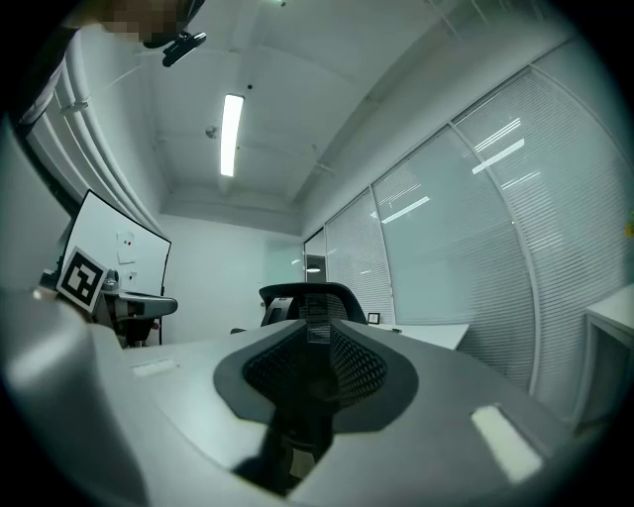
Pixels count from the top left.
Question: depth from camera for the chair at pixel <287, 298>
Measure in centimetres.
Answer: 31 cm

Question: depth from camera for point <416, 324>
Measure in centimetres.
Answer: 103 cm

Question: depth from camera for point <386, 278>
Measure in centimetres.
Answer: 136 cm

Question: depth from camera for point <184, 204>
Measure in centimetres.
Answer: 232 cm

Question: depth from camera for point <203, 165>
Measure in centimetres.
Answer: 213 cm

